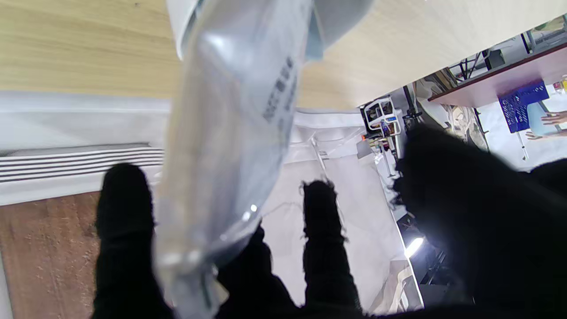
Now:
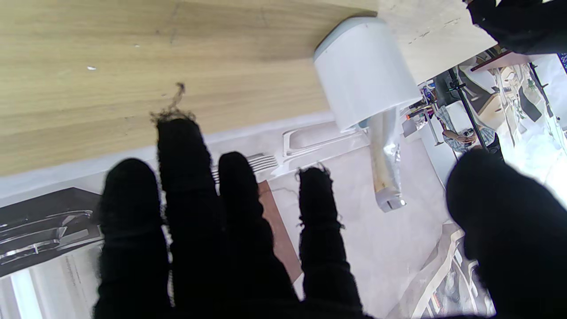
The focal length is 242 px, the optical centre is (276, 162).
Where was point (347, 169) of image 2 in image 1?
[282, 185]
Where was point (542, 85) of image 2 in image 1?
[484, 131]
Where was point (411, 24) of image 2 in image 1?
out of view
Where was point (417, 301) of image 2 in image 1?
out of view
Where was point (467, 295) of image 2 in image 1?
out of view
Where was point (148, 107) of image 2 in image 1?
out of view
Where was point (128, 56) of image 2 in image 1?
out of view
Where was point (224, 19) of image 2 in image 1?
out of view
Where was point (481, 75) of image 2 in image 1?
[436, 109]
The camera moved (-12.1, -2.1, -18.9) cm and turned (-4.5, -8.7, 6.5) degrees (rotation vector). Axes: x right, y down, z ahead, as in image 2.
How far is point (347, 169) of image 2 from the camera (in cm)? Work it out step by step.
Match in image 1: (282, 185)
Lens distortion: small
With the camera's turn undone = (282, 185) rotated by (4.5, 8.7, -6.5) degrees = (321, 163)
Shift in x = 321 - 347 = -26 px
Pixels from centre = 321 - 276 = 45 px
Depth = (focal length · move right - pixels from centre · move ahead) / shift = (242 · (-12.1) - 45 · (-18.9)) / (-26) = (-2928.2 - (-850.5)) / (-26) = -2077.7 / (-26) = 79.9 cm
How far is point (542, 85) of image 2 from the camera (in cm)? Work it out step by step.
Match in image 1: (484, 131)
Lens distortion: too large to triangulate
Estimated depth ≈ 207.9 cm
